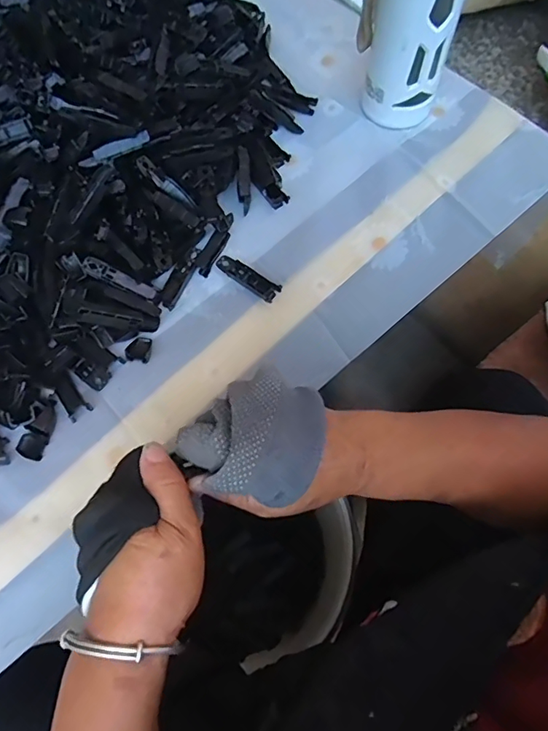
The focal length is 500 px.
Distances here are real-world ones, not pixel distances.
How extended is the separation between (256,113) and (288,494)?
1.258 ft

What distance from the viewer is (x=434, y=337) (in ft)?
3.123

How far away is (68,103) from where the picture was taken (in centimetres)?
41.6

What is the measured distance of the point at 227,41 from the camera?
495 millimetres

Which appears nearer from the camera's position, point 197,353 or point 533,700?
point 533,700

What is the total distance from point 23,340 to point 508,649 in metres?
0.386

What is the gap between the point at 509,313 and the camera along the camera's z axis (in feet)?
2.566

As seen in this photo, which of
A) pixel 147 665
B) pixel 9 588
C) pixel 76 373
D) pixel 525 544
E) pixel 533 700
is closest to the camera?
pixel 533 700

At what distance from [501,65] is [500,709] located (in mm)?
757

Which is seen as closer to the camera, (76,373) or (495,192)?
(76,373)

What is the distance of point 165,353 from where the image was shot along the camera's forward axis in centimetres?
41.6

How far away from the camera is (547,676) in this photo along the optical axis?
22.6 centimetres

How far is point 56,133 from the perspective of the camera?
399 mm

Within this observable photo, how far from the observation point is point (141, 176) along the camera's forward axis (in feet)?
1.441

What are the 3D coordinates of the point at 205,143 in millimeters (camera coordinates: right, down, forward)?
(-64, -208, 458)

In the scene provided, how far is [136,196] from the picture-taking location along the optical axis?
435 mm

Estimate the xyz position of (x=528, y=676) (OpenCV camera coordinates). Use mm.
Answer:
(116, 141, 231)

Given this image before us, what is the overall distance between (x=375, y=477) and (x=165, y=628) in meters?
0.154

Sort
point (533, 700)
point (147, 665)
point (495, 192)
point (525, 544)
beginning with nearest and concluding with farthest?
point (533, 700) < point (147, 665) < point (525, 544) < point (495, 192)

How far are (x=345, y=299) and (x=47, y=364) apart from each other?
255mm

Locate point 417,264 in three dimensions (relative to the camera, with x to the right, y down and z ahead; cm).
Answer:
(13.3, -9.3, 45.8)

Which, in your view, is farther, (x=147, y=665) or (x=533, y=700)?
(x=147, y=665)

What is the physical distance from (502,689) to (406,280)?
0.316 meters
